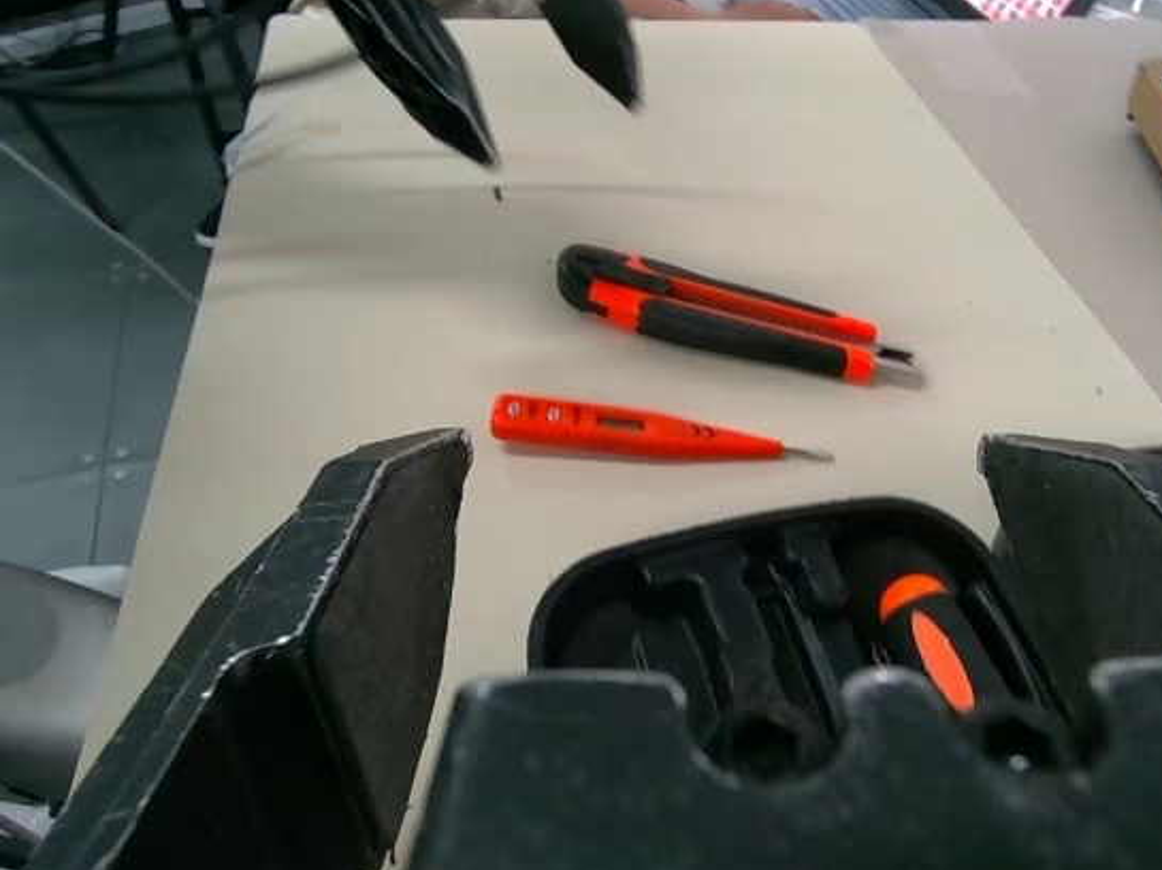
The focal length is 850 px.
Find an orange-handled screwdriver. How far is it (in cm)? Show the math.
Pixel: (523, 416)
Edges: (491, 414), (831, 460)
Apparent span = sqrt((831 - 491)^2 + (460 - 414)^2) = 343 px
Real span ≈ 12.3 cm
Distance from the camera = focal length * real span / apparent span = 850 * 12.3 / 343 = 30.5 cm
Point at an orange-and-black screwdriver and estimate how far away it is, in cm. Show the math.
Pixel: (647, 297)
Edges: (558, 270), (900, 370)
Apparent span = sqrt((900 - 558)^2 + (370 - 270)^2) = 356 px
Real span ≈ 14.6 cm
Distance from the camera = focal length * real span / apparent span = 850 * 14.6 / 356 = 34.9 cm
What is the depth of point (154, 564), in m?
0.264
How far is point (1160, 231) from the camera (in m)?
0.424
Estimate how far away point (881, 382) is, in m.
0.337
